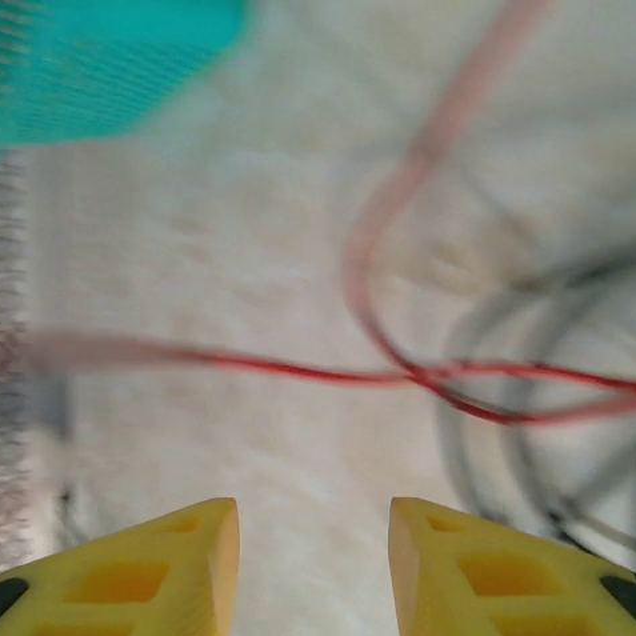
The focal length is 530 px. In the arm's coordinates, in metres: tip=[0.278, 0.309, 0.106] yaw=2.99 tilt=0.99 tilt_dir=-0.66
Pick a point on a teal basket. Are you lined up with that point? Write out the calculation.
Teal basket: pixel (58, 72)
Going straight down, the gripper lands at: (574, 440)
Gap right in the picture ≈ -0.181 m
Gap up in the picture ≈ 0.144 m
Picture right, in the arm's axes = (cos(yaw), sin(yaw)) = (cos(2.99), sin(2.99)) = (-0.989, 0.151)
Picture up, in the arm's axes = (-sin(yaw), cos(yaw)) = (-0.151, -0.989)
Move = gap right · picture right + gap up · picture up = -0.181 · (-0.989, 0.151) + 0.144 · (-0.151, -0.989) = (0.157, -0.170) m
New position = tip + move = (0.278, 0.309) + (0.157, -0.170) = (0.435, 0.139) m
Distance to move = √(0.157² + (-0.170)²) = 0.231 m
Lined up (within 0.02 m)? 0.231 ≥ 0.02, so no
